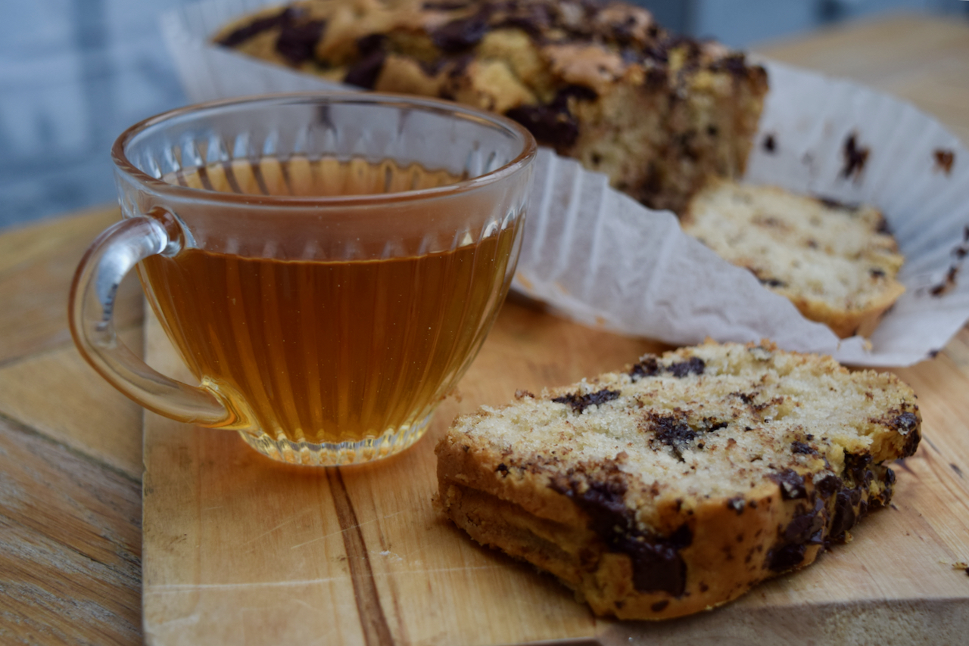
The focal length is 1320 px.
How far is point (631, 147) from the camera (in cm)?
43.7
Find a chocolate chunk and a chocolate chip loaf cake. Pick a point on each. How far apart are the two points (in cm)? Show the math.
Chocolate chunk: pixel (625, 532), depth ≈ 26.3 cm
Chocolate chip loaf cake: pixel (680, 475), depth ≈ 27.4 cm
Offset across the image ≈ 1.6 cm
Depth offset = 27.4 − 26.3 = 1.1 cm
Distance = √(offset across the image² + depth offset²) = √(1.6² + 1.1²) = 1.9 cm
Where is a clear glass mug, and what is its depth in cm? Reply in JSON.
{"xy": [310, 263], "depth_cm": 27.1}
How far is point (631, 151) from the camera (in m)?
0.439
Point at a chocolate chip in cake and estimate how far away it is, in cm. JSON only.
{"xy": [546, 124], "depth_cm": 40.0}
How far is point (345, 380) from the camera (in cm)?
29.0
